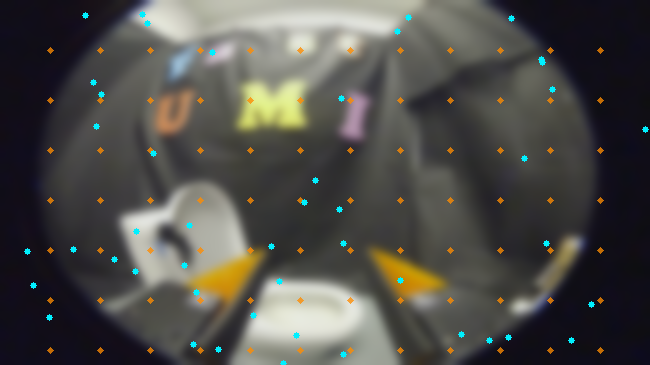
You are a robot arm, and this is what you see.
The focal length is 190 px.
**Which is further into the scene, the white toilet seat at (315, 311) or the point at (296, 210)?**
the point at (296, 210)

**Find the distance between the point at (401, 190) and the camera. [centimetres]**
100.1 centimetres

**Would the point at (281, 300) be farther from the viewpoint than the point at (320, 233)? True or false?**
false

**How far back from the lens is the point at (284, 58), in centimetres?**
92.0 centimetres

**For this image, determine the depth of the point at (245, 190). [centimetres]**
102.5 centimetres

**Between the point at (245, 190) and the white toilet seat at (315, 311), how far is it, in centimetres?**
82.4 centimetres

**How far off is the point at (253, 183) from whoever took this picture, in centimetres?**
102.7 centimetres

